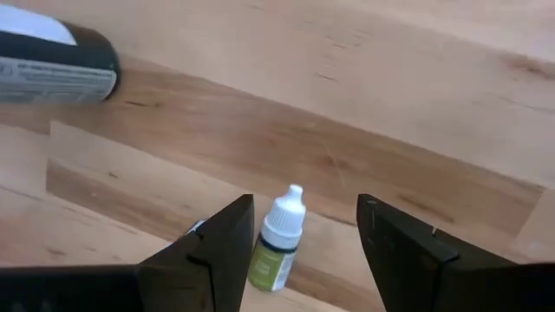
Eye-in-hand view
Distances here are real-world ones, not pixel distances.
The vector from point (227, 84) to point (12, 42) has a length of 7cm.
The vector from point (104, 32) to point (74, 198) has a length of 9cm.
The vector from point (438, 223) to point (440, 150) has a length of 3cm.
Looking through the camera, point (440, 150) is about 11cm away.
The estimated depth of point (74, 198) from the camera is 16cm.
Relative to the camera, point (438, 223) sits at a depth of 12cm.
